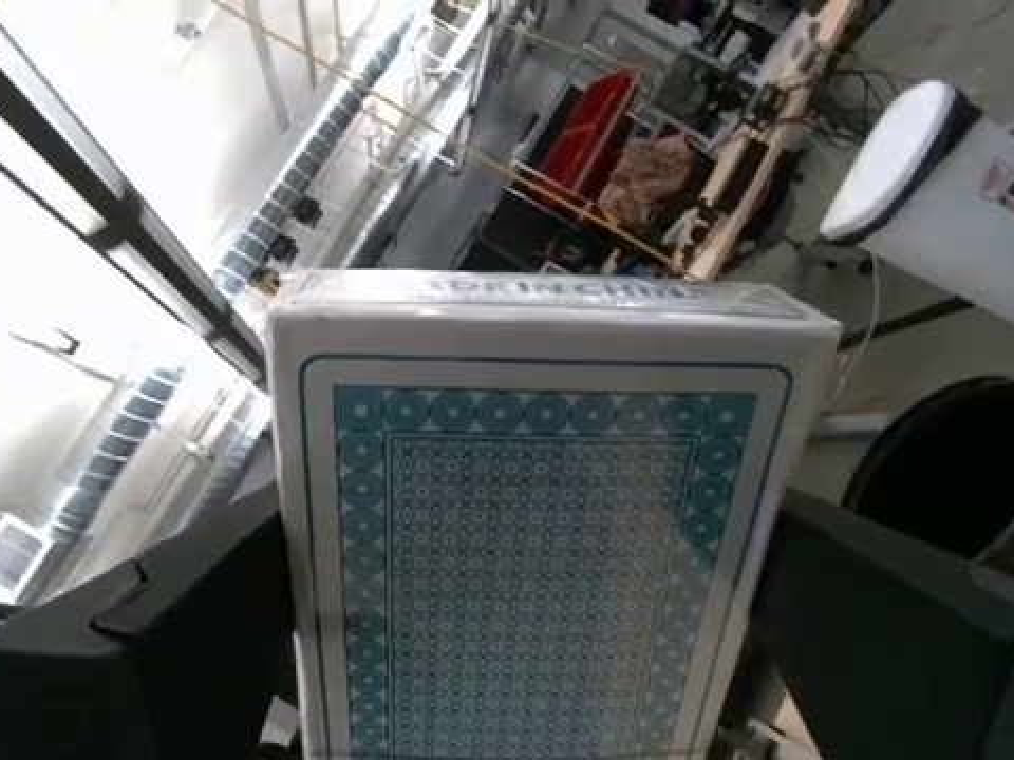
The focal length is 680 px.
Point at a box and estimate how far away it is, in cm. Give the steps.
Pixel: (543, 425)
Edge pixels: (284, 512), (772, 522)
Size in pixels = sqrt((772 - 284)^2 + (522 - 512)^2) = 488 px
Physical size ≈ 6.3 cm
Distance = focal length * physical size / size in pixels = 680 * 6.3 / 488 = 8.8 cm
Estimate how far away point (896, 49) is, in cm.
368.0
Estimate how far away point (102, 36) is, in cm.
258.8
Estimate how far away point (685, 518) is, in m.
0.087
